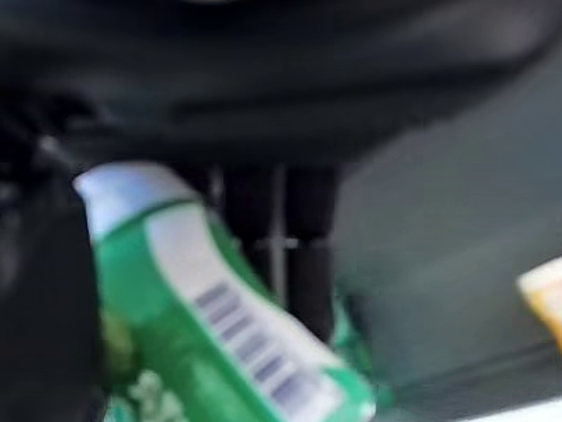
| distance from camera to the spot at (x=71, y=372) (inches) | 2.5 |
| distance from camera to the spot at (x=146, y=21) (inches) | 1.9 |
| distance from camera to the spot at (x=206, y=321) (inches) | 3.0 |
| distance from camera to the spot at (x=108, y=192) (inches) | 3.5 |
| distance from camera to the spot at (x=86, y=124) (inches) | 2.4 |
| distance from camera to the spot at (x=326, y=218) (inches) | 5.1 |
